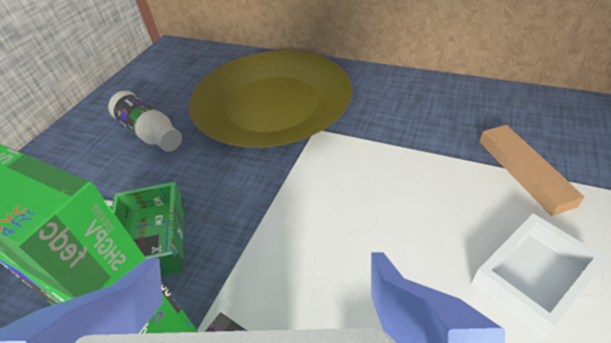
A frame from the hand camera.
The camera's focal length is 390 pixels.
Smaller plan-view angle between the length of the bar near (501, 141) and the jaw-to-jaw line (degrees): 74
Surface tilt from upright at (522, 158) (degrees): 90
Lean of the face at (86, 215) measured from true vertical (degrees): 0
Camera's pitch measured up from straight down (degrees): 44
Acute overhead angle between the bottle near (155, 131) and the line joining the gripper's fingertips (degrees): 44
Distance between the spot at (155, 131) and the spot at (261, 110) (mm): 143
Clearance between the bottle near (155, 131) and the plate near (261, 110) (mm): 22
